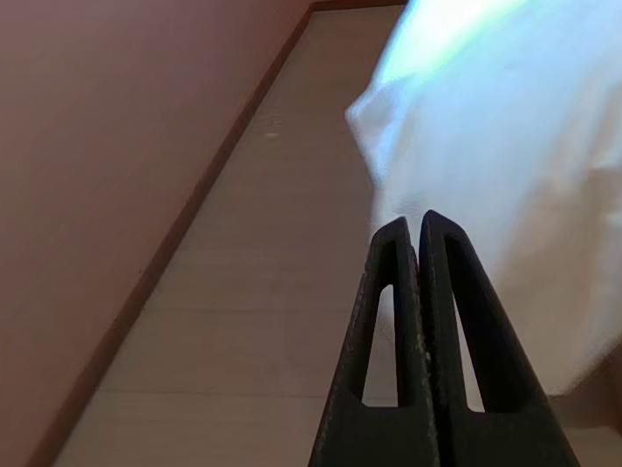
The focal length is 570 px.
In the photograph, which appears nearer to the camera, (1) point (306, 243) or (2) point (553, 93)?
(2) point (553, 93)

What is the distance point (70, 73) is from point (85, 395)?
54.5 centimetres

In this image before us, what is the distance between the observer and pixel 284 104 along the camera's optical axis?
1.81 m

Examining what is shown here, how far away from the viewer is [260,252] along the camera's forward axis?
1.24 meters

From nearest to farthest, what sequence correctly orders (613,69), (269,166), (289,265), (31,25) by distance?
(613,69), (31,25), (289,265), (269,166)

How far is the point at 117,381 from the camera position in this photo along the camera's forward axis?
102.3cm

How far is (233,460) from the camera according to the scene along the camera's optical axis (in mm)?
851

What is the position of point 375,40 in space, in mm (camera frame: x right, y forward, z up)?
(247, 2114, 708)

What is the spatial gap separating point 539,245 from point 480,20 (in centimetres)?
23.3

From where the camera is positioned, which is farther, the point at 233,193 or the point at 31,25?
the point at 233,193

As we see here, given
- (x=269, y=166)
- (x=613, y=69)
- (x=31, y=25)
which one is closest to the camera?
(x=613, y=69)

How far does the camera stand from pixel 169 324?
111.2 cm

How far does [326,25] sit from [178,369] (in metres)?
1.72

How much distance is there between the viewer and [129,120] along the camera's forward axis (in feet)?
3.86

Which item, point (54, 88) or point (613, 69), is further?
point (54, 88)

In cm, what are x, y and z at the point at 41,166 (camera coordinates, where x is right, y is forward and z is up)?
(-41.4, 93.2, 10.3)

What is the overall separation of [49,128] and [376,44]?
141.9 centimetres

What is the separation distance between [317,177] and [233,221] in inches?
9.56

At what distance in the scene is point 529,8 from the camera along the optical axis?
1.561 feet

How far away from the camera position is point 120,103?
3.764 ft

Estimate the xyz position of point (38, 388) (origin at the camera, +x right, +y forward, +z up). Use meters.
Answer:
(-0.412, 0.901, -0.239)

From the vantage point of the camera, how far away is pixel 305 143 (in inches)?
62.43

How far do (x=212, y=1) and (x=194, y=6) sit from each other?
122 millimetres
